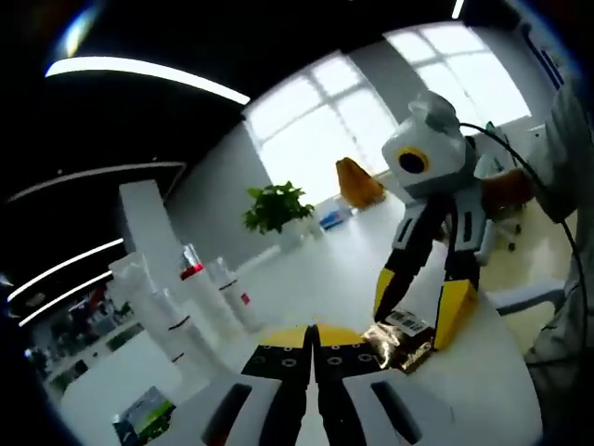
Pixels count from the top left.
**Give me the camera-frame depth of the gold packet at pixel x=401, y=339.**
13 cm.

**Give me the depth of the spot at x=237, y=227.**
284 cm.

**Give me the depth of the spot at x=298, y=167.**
242 cm.

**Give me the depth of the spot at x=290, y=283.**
43 cm.

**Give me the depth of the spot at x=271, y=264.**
82 cm.

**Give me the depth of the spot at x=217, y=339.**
29 cm.

